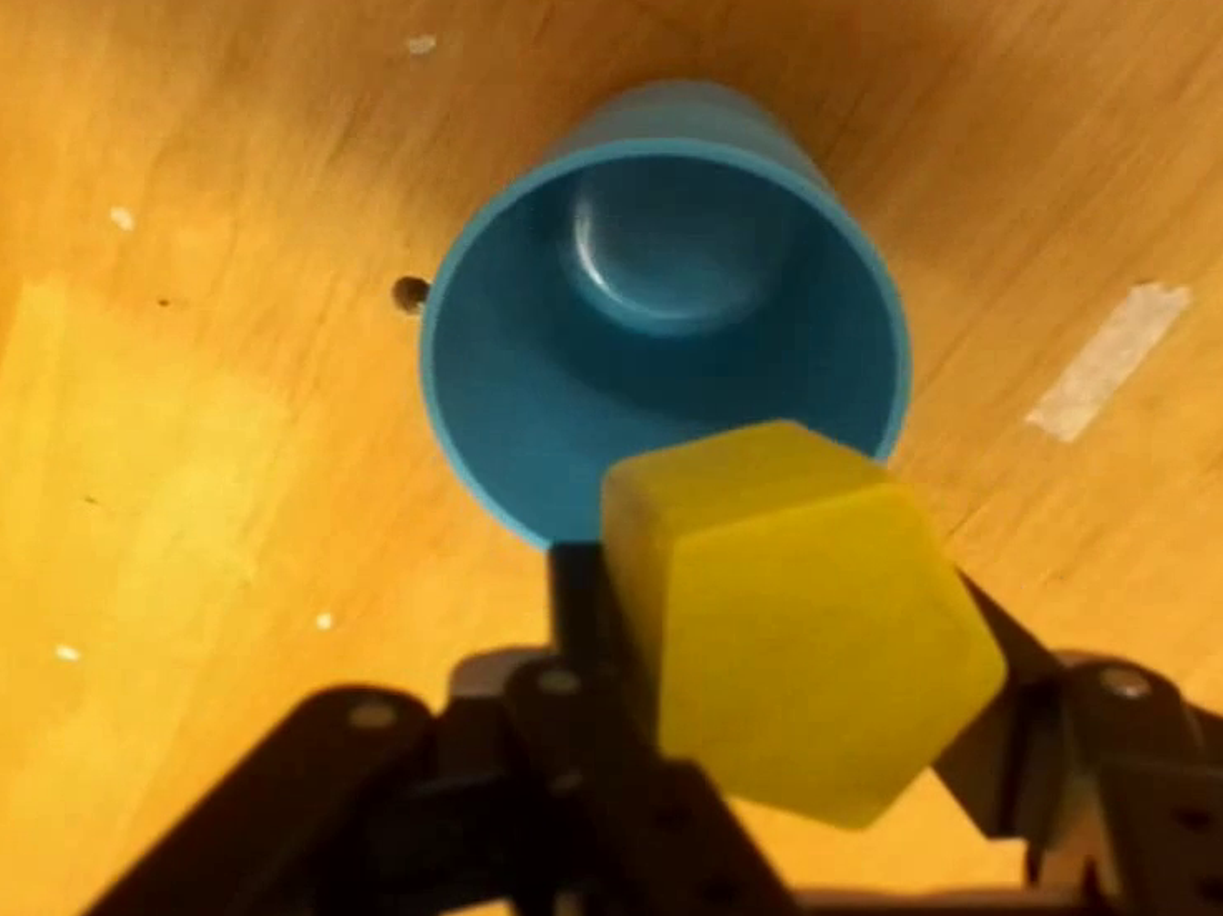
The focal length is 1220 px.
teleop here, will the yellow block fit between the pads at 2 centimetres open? no
